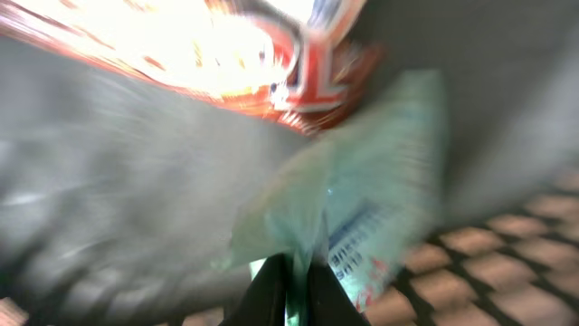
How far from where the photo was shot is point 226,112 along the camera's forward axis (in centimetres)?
15.0

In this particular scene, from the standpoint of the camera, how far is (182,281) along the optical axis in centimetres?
19.6

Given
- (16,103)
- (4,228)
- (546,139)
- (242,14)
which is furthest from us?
(546,139)

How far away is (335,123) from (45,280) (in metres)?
0.191

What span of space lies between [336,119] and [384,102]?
0.033 metres

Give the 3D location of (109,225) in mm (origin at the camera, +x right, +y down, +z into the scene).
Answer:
(-105, 36, 168)

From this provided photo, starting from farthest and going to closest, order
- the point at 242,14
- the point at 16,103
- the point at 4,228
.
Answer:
the point at 4,228, the point at 16,103, the point at 242,14

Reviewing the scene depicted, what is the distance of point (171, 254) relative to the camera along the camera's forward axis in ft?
0.607

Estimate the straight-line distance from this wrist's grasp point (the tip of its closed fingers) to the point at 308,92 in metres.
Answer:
0.074

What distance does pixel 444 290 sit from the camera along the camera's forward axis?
0.173 meters

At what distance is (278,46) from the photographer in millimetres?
118

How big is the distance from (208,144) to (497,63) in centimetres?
16.9

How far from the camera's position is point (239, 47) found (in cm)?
11.7

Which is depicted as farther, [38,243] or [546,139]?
[546,139]

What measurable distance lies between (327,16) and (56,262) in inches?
7.79

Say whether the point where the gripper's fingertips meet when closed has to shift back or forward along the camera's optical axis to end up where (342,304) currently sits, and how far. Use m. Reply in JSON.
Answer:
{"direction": "back", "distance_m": 0.033}

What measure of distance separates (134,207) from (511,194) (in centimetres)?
25.3

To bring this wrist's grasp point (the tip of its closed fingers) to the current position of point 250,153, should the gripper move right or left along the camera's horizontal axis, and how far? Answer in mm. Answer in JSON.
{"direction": "left", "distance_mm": 22}

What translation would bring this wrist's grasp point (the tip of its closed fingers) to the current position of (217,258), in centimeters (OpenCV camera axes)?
(-4.8, 2.9, 9.8)

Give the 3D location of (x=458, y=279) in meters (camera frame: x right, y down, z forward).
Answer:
(0.101, 0.070, 0.177)

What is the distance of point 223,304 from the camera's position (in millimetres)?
201

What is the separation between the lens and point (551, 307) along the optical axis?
0.156 m

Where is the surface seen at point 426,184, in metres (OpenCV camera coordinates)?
(0.085, 0.013, 0.186)

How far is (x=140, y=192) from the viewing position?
0.163m

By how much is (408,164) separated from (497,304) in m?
0.091

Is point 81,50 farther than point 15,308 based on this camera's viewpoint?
No

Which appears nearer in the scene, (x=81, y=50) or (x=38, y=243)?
(x=81, y=50)
